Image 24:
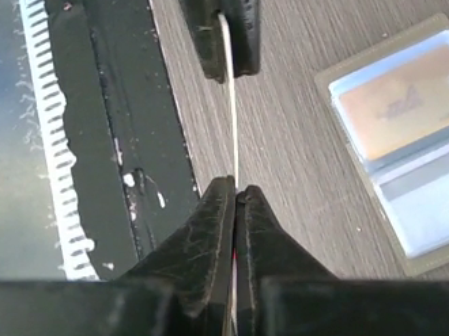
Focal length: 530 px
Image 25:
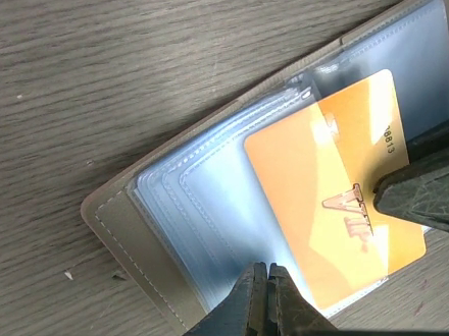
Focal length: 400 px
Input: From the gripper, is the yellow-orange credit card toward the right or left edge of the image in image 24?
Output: Right
